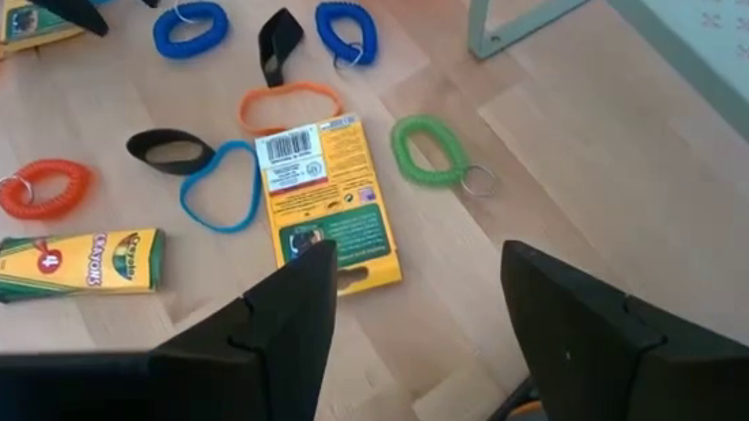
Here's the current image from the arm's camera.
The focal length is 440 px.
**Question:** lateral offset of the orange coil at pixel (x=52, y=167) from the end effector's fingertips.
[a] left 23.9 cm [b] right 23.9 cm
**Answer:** [a] left 23.9 cm

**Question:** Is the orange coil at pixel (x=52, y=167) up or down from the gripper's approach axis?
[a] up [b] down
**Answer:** [b] down

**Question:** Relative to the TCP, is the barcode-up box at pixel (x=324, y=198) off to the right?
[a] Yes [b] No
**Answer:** [b] No

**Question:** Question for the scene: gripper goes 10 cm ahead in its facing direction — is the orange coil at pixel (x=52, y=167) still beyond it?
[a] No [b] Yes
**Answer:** [b] Yes

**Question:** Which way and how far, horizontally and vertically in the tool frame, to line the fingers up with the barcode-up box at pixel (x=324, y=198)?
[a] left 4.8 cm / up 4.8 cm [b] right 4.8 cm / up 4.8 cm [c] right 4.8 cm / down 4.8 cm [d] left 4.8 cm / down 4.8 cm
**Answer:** [d] left 4.8 cm / down 4.8 cm

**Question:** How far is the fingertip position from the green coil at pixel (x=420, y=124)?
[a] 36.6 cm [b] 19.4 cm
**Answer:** [b] 19.4 cm

